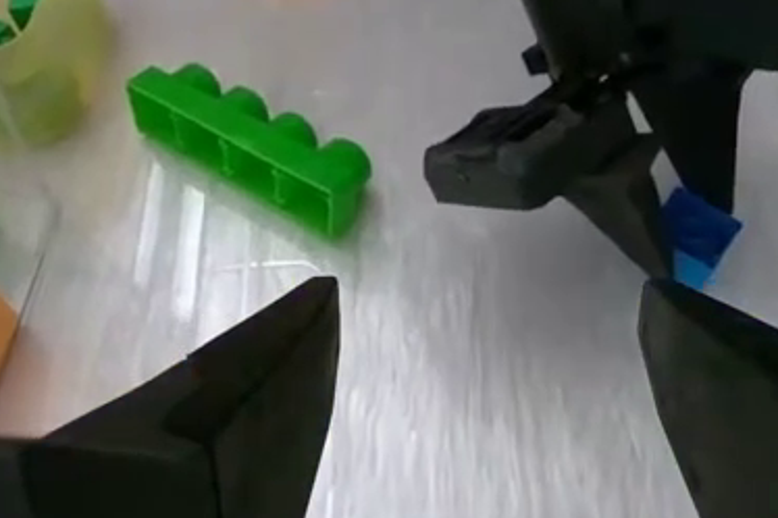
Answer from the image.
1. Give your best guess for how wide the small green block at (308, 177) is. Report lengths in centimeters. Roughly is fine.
Somewhere near 4 centimeters.
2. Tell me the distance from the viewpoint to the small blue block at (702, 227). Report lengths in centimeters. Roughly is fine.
29 centimeters or so.
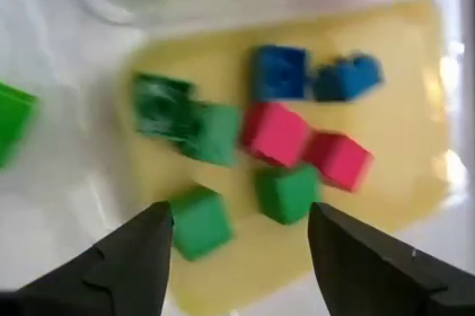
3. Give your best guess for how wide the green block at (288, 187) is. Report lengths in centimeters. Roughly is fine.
Somewhere near 4 centimeters.
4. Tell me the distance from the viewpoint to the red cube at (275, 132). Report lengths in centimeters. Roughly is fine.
22 centimeters or so.
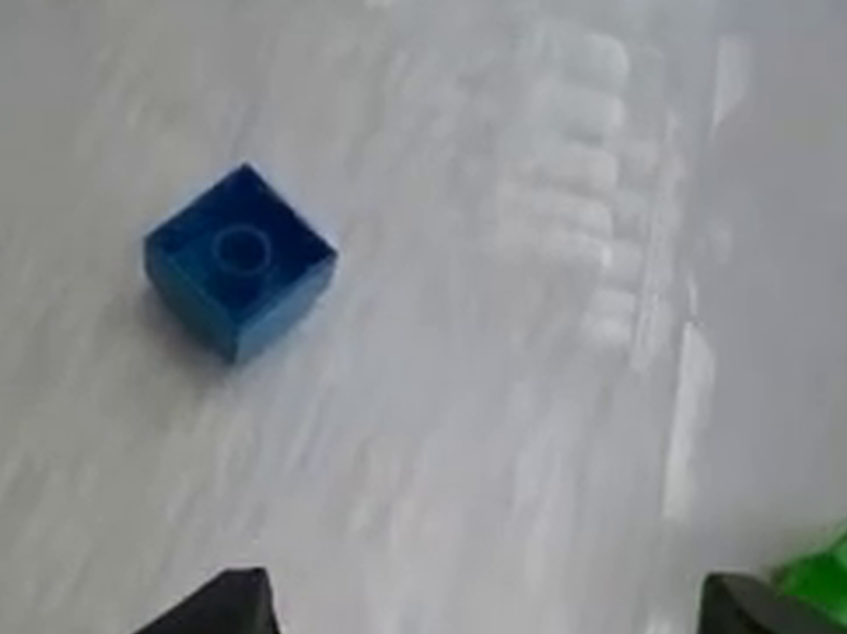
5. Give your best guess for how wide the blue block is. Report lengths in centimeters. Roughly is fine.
Somewhere near 3 centimeters.
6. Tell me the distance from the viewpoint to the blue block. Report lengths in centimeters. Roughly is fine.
26 centimeters or so.
